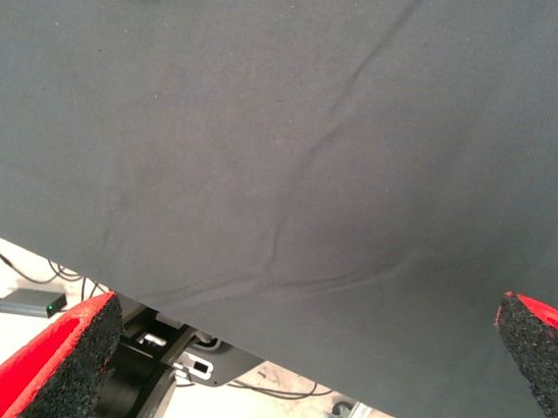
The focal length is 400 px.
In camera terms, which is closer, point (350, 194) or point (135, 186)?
point (350, 194)

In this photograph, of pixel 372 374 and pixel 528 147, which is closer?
pixel 528 147

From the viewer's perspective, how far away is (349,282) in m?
0.27

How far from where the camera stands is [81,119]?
0.26 metres

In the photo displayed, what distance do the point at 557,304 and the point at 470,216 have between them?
0.08 metres

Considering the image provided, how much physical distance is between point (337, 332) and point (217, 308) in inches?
3.49

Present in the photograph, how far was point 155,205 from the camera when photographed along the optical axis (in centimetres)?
27.3

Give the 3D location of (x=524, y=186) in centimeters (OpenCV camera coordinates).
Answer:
(14.5, -1.4, 23.1)

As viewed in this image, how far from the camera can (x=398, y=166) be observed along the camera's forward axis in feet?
0.79

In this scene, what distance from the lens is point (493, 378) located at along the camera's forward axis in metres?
0.27

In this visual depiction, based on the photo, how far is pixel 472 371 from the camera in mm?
271

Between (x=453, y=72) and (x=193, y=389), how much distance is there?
53.71 inches

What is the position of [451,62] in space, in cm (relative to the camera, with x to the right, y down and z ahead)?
(9.6, -8.2, 21.9)

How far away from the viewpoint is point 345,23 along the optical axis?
223mm

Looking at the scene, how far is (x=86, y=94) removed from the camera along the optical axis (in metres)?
0.26

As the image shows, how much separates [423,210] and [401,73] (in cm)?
8.3

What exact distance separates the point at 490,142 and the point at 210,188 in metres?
0.17

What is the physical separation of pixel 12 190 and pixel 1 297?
1.36 m

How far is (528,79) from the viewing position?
0.22 metres

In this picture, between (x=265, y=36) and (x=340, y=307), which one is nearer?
(x=265, y=36)

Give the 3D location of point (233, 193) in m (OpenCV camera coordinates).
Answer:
(-0.031, -0.010, 0.263)
